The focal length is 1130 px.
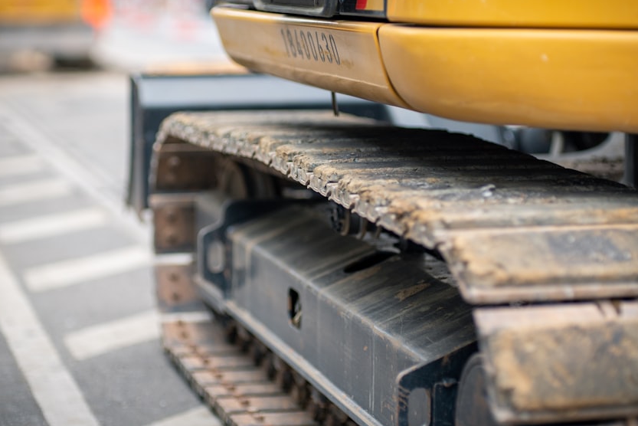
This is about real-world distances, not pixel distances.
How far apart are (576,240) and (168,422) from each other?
8.24 ft

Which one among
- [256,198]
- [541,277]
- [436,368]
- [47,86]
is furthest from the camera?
[47,86]

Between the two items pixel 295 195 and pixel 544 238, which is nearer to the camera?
pixel 544 238

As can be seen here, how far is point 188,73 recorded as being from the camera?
5.55 m

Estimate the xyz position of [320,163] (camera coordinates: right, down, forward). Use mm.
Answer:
(4, -143, 3268)

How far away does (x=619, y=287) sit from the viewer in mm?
2355

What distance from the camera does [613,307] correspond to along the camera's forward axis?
2.36 metres

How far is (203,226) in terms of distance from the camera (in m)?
5.28

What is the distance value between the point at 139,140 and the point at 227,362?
124 cm

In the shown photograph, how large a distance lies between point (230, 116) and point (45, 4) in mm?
14669

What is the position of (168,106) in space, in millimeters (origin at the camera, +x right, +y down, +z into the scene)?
(-725, -512, 5433)

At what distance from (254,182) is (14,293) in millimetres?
2061

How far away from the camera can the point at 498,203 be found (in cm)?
265

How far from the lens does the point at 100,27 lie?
2297 cm

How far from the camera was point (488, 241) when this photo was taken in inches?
93.9

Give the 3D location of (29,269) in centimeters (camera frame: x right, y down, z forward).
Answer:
(-180, 35, 701)

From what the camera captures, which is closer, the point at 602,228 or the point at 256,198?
the point at 602,228

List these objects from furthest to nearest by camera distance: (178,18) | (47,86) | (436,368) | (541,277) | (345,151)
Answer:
1. (178,18)
2. (47,86)
3. (345,151)
4. (436,368)
5. (541,277)

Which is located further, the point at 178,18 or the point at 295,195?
the point at 178,18

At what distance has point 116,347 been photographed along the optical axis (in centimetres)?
552

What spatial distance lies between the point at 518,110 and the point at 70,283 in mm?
4528

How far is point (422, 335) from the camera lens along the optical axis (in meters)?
3.12

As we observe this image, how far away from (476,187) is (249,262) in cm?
184
